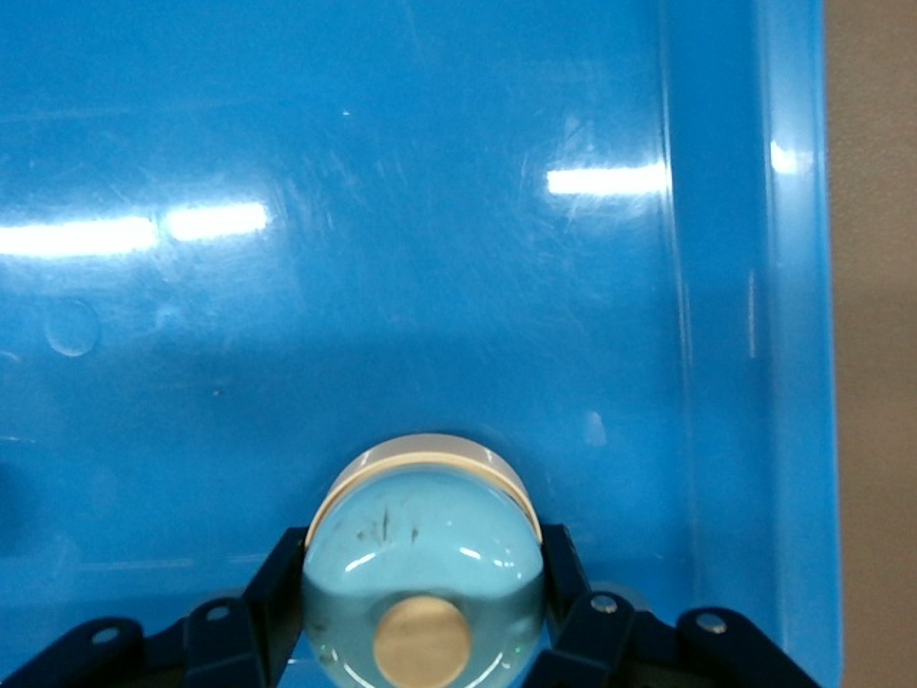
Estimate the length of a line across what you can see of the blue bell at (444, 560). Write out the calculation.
Physical span: about 5.5 cm
Opposite edges: (304, 560), (543, 560)
Span in the image = 543 - 304 = 239 px
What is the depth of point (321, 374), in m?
0.16
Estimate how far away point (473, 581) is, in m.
0.12
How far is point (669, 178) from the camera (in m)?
0.15
